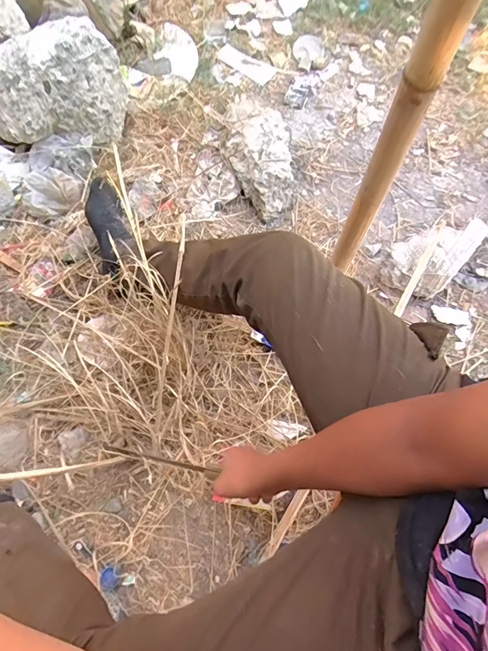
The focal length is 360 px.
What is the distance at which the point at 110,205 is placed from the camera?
77.5 cm

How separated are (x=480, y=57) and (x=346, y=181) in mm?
496

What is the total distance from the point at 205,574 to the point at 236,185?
0.84 m

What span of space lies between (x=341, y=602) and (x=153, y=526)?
1.328 feet

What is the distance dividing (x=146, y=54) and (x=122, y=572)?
50.80 inches

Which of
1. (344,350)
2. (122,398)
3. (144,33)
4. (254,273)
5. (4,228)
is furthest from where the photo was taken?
(144,33)

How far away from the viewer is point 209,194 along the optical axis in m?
0.93

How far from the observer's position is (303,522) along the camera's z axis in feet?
2.11

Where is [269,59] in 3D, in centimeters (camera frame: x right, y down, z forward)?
(7.6, -78.3, 110.4)

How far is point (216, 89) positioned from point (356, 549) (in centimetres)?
114.7

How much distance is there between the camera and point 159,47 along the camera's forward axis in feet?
3.57

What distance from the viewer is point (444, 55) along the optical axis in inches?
15.30

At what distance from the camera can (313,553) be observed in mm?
369

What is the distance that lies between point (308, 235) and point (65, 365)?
615 millimetres

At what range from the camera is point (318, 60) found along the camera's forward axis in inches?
43.03

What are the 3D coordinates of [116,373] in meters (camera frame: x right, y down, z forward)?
(-0.254, 0.097, 0.722)

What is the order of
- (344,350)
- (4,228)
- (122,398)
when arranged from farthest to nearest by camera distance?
(4,228) → (122,398) → (344,350)

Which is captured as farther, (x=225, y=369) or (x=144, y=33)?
(x=144, y=33)

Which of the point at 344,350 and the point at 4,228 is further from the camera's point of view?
the point at 4,228

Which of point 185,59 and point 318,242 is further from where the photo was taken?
point 185,59

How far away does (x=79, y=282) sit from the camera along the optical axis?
822 millimetres

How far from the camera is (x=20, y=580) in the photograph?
48.4 cm

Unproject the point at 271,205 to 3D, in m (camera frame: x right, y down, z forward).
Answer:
(0.067, -0.288, 0.890)
